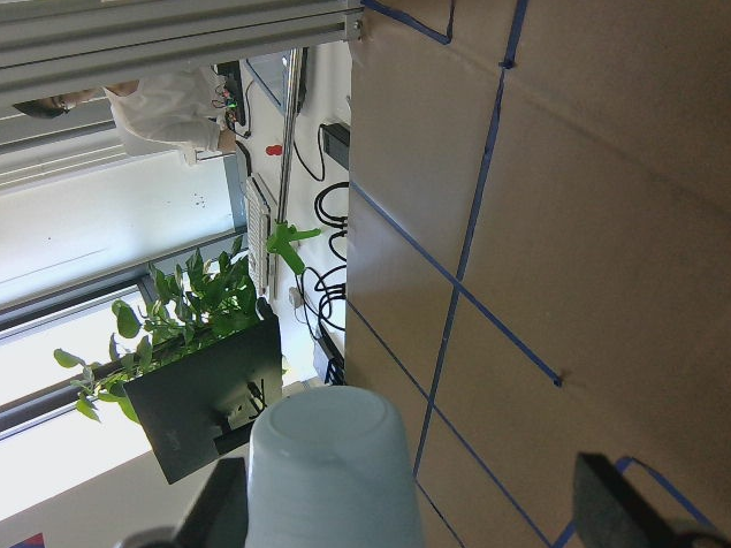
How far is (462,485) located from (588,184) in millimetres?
535

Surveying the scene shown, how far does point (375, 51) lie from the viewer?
0.586m

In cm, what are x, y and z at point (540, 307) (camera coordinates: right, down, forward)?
(16.5, 3.2, 50.5)

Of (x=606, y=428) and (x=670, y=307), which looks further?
(x=606, y=428)

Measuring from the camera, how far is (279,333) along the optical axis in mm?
1137

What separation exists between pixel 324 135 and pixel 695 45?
24.47 inches

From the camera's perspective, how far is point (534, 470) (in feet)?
2.011

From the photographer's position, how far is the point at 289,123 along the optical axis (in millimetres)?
879

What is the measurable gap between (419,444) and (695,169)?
646 millimetres

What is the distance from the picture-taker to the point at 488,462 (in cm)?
69.6

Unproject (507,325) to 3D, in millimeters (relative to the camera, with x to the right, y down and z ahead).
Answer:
(148, 54, 559)

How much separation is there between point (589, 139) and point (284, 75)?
0.660m

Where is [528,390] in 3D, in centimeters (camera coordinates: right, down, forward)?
(17.3, 12.4, 56.7)

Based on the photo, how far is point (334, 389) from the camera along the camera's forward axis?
0.692 ft

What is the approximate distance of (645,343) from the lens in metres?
0.417

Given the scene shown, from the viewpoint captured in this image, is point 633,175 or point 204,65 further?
point 204,65

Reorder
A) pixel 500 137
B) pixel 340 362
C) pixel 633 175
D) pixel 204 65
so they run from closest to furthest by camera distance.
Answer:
pixel 633 175
pixel 500 137
pixel 204 65
pixel 340 362

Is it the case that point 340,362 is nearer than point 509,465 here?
No

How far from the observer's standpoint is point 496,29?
433 mm

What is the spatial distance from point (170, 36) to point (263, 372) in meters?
0.842

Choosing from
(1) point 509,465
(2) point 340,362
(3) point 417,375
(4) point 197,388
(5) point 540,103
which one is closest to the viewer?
(5) point 540,103

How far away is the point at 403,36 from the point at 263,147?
74.3 cm

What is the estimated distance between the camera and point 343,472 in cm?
17.8
